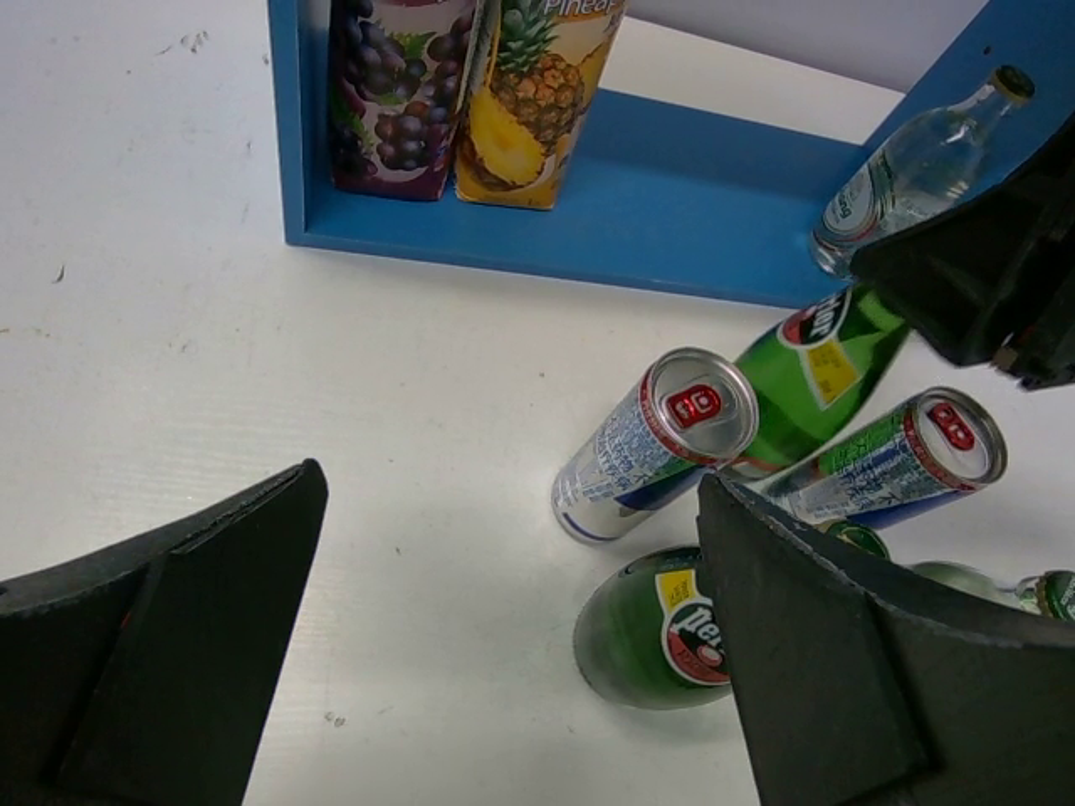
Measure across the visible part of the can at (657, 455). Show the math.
True span ≈ 4.7 cm
Edge pixels: (613, 411), (689, 487)
Span in the image = √((689 − 613)² + (487 − 411)²) = 107 px
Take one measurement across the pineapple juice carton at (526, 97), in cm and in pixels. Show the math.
True span ≈ 7.1 cm
Edge pixels: (469, 89), (589, 107)
Span in the image = √((589 − 469)² + (107 − 89)²) = 121 px
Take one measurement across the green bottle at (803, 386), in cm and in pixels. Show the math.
True span ≈ 6.2 cm
Edge pixels: (757, 340), (843, 426)
Span in the image = √((843 − 757)² + (426 − 340)²) = 122 px
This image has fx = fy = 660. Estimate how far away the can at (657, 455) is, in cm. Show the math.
Depth = focal length × true span ÷ span in the image = 660 × 4.7 ÷ 107 = 29.0 cm
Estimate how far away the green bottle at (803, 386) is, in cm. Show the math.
Depth = focal length × true span ÷ span in the image = 660 × 6.2 ÷ 122 = 33.5 cm
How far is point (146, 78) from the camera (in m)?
0.437
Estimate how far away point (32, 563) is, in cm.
29.7
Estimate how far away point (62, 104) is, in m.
0.410
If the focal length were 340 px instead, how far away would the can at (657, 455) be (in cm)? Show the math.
Depth = focal length × true span ÷ span in the image = 340 × 4.7 ÷ 107 = 14.9 cm
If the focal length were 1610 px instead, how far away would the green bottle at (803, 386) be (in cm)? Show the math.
Depth = focal length × true span ÷ span in the image = 1610 × 6.2 ÷ 122 = 81.8 cm
